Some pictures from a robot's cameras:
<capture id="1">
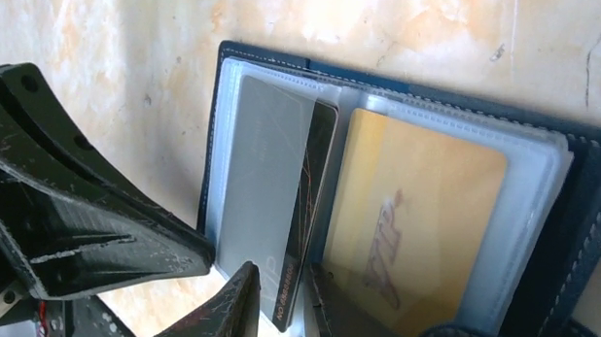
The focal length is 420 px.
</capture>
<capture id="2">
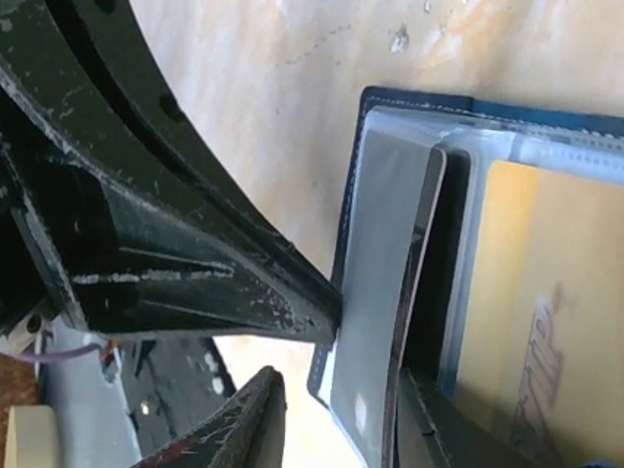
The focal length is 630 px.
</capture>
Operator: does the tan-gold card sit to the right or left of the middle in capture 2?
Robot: right
